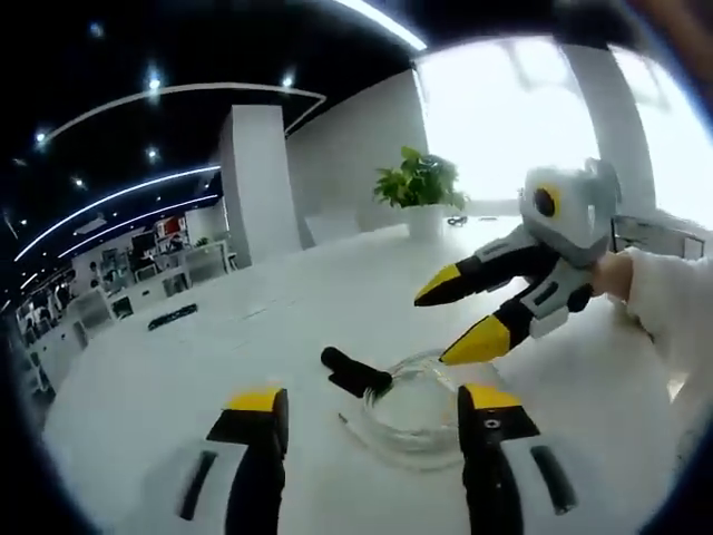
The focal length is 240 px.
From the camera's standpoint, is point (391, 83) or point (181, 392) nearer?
point (181, 392)

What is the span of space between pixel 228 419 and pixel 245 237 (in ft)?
8.82

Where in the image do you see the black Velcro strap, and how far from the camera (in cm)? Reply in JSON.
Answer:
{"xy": [357, 373], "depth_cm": 19.5}

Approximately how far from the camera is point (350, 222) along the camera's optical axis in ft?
5.05

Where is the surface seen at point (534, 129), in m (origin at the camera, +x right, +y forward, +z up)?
(1.444, 1.327, 1.315)

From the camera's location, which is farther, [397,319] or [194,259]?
[194,259]

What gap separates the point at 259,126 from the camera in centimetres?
210.3

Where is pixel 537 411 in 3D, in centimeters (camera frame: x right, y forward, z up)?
(12.0, 11.4, -9.2)

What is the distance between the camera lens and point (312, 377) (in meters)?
0.20

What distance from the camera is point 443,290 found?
0.19 metres

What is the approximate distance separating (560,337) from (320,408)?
0.800ft

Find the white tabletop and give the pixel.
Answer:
(167, 379)

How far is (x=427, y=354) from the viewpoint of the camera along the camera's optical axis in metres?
0.21

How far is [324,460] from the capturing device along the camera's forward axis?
116mm

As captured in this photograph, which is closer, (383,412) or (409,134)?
(383,412)

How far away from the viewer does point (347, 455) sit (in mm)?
119

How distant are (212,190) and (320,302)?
512.0cm

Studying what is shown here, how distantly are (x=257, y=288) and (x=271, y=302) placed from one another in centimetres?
14.6

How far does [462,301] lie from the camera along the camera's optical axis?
30.7 centimetres
